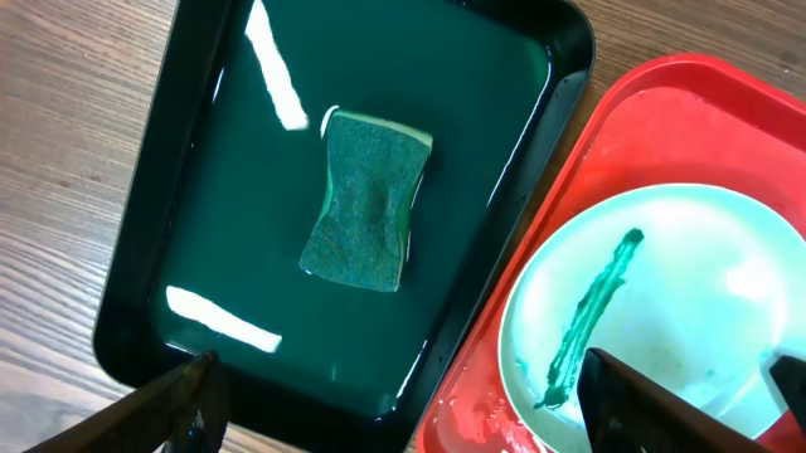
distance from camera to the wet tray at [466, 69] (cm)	22.4
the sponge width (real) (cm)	4.6
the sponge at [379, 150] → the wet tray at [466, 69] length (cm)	6.9
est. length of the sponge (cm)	9.0
